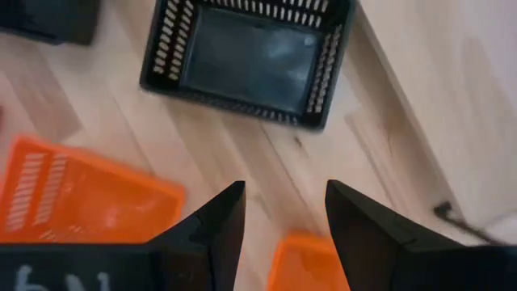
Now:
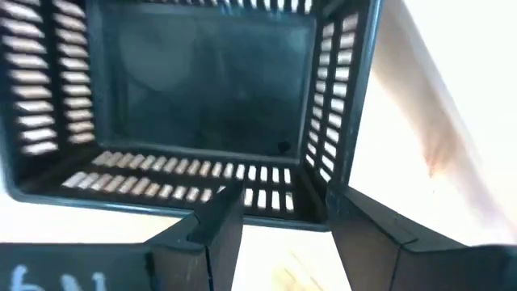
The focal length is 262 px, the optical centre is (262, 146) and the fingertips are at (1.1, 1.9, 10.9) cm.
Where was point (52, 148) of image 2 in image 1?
[161, 72]
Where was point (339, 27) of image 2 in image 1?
[332, 37]
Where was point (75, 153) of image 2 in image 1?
[168, 83]
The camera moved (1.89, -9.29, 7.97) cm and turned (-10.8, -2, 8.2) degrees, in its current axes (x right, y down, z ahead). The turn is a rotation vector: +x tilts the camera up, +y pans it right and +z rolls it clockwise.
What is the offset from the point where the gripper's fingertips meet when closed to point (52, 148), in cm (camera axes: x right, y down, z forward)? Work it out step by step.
In image 1: (161, 72)
Lens distortion: small
Without the rotation = (161, 72) rotated by (10.8, 2, -8.2) degrees = (151, 33)
Disparity in y = 33 − 148 = -115 px
Pixels from centre = 33 − 146 = -113 px
Depth = (focal length × move down − pixels from centre × move ahead) ÷ disparity = (262 × (-9.29) − (-113) × 7.97) ÷ (-115) = (-2433.98 − (-900.61)) ÷ (-115) = -1533.37 ÷ (-115) = 13.3 cm
Right of the camera ≈ -10.9 cm
Down from the camera ≈ 0.1 cm
Offset = (right, down, depth) − fingertips = (-10.9, 0.1, 13.3) − (1.1, 1.9, 10.9) = (-12.0, -1.8, 2.4) cm
Between the fingers? no
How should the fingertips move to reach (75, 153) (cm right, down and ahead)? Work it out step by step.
In image 1: (168, 83)
Lens distortion: small
Without the rotation = (168, 83) rotated by (10.8, 2, -8.2) degrees = (161, 44)
Disparity in y = 44 − 153 = -109 px
Pixels from centre = 44 − 146 = -102 px
Depth = (focal length × move down − pixels from centre × move ahead) ÷ disparity = (262 × (-9.29) − (-102) × 7.97) ÷ (-109) = (-2433.98 − (-812.94)) ÷ (-109) = -1621.04 ÷ (-109) = 14.9 cm
Right of the camera ≈ -10.8 cm
Down from the camera ≈ 0.4 cm
Offset = (right, down, depth) − fingertips = (-10.8, 0.4, 14.9) − (1.1, 1.9, 10.9) = (-11.9, -1.5, 4.0) cm
Between the fingers? no
